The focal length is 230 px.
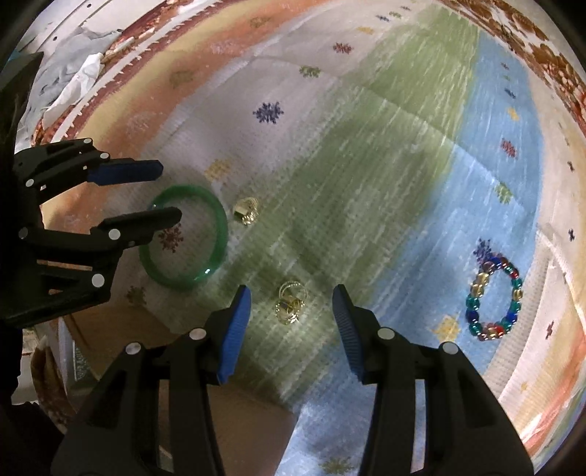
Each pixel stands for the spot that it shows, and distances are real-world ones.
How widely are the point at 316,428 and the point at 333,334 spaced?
6.7 cm

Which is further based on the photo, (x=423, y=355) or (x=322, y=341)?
(x=322, y=341)

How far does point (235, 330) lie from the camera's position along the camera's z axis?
0.287 feet

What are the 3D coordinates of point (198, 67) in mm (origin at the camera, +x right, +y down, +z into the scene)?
(-104, -187, 179)

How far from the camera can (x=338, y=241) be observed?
0.432 ft

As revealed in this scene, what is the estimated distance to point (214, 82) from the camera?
6.65 inches

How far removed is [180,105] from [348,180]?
6.75 inches

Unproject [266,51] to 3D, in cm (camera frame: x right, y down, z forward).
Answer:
(-2.7, -19.1, 17.1)

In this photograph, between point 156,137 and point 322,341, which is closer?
point 322,341

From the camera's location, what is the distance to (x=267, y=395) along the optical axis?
11.4cm

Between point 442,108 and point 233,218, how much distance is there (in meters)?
0.20

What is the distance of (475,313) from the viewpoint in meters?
0.11

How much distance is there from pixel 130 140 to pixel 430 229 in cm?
27.0

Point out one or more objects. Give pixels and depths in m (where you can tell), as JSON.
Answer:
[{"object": "bangle", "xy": [220, 227]}, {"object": "cardboard box", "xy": [238, 421], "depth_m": 0.082}]

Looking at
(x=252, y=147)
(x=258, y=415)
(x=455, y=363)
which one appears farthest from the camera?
(x=252, y=147)

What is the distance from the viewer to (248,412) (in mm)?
94

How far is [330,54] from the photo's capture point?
0.529 ft

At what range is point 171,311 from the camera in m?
0.13
